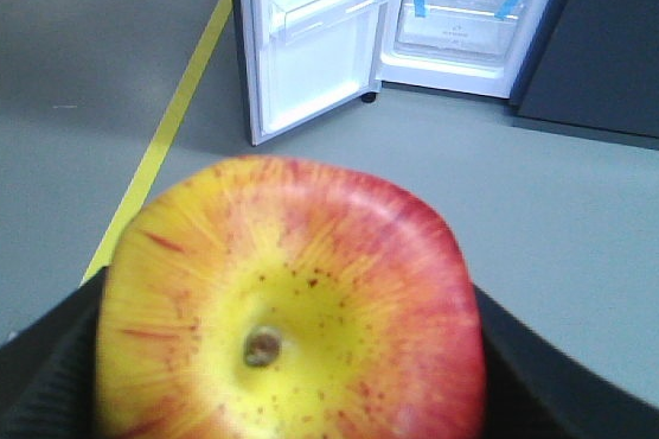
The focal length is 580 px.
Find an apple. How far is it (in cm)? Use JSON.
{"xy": [286, 315], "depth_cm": 9.4}
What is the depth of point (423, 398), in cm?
8.5
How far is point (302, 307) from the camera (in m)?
0.09
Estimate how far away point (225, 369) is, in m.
0.09
